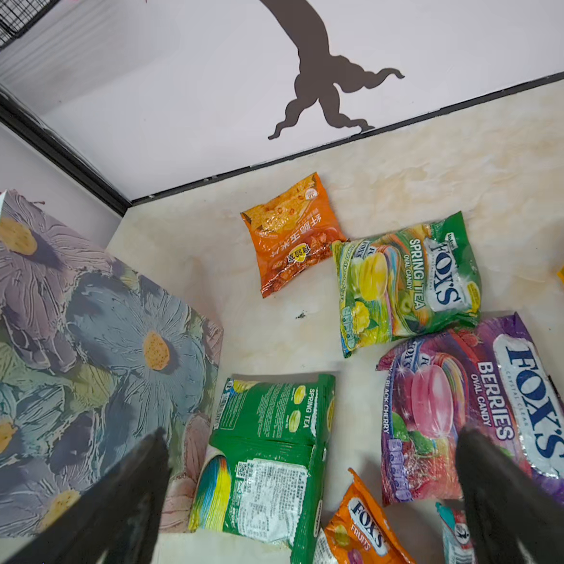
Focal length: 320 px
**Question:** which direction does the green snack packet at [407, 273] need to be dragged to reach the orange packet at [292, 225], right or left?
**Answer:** Left.

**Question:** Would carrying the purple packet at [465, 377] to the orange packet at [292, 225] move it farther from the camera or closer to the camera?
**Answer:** Farther.

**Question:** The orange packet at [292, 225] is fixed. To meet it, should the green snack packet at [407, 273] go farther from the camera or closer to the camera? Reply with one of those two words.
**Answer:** Farther.

